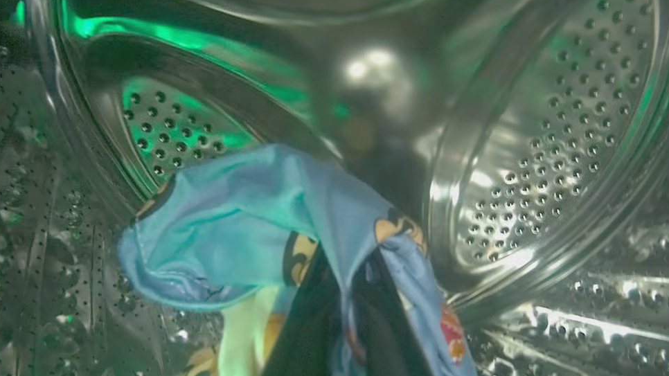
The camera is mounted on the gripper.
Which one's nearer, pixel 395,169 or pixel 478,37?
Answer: pixel 478,37
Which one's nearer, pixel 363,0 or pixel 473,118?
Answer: pixel 363,0
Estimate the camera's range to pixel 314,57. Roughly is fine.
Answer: 254 millimetres
